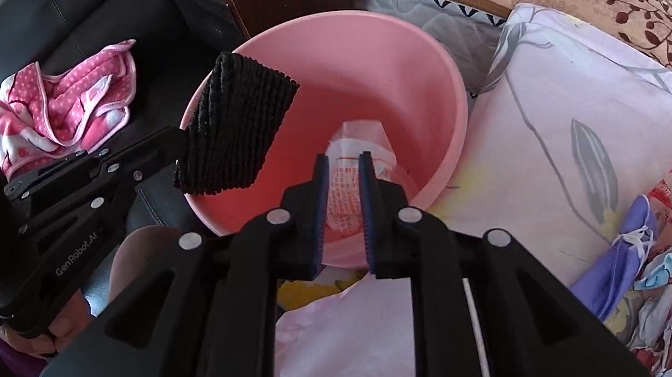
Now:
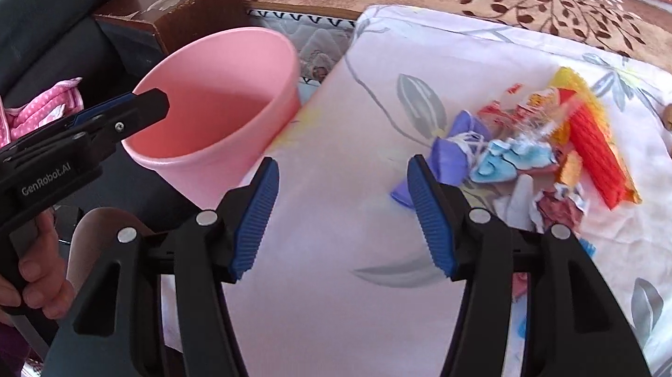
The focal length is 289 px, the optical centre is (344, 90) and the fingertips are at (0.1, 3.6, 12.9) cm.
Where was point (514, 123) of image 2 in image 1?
out of view
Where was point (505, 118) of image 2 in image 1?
out of view
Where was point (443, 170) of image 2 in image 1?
[624, 283]
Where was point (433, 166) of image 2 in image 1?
[616, 277]
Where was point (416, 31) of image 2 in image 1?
[583, 55]
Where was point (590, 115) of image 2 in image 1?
out of view
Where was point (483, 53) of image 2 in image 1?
[647, 103]
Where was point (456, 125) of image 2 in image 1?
[633, 214]
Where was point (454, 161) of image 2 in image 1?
[633, 272]
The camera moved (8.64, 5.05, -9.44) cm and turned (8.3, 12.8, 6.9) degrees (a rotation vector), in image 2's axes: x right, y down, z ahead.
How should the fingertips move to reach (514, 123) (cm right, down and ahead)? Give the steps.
Match in image 1: out of view, so can't triangulate
Estimated depth ≈ 20.0 cm
Right of the camera ≈ 13.5 cm
Down from the camera ≈ 2.6 cm
From the fingertips = (right, down, depth) - fingertips = (13.5, 2.6, 20.0) - (0.1, 3.6, 12.9) = (13.4, -1.0, 7.1) cm
If I closed now, would that point be between the fingertips? no
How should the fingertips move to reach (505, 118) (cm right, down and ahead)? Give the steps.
Match in image 1: out of view, so can't triangulate
Estimated depth ≈ 21.0 cm
Right of the camera ≈ 13.2 cm
Down from the camera ≈ 2.3 cm
From the fingertips = (right, down, depth) - fingertips = (13.2, 2.3, 21.0) - (0.1, 3.6, 12.9) = (13.1, -1.3, 8.1) cm
If I closed now, would that point be between the fingertips? no
